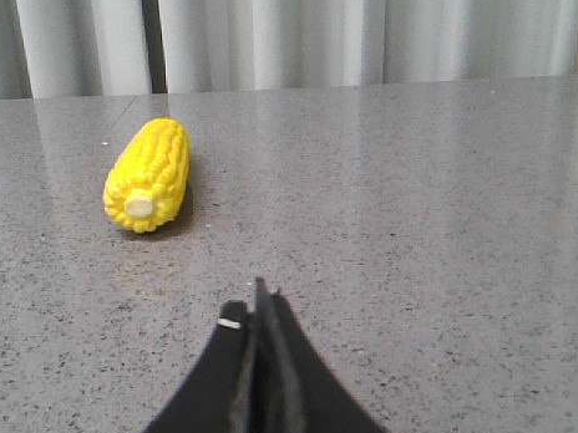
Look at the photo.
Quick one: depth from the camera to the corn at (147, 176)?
around 37.2 centimeters

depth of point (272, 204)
around 43.1 centimeters

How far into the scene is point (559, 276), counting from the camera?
around 33.7 centimeters

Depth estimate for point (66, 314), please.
around 30.9 centimeters

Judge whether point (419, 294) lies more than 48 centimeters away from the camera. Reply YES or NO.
NO

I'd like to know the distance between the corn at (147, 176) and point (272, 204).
around 9.7 centimeters

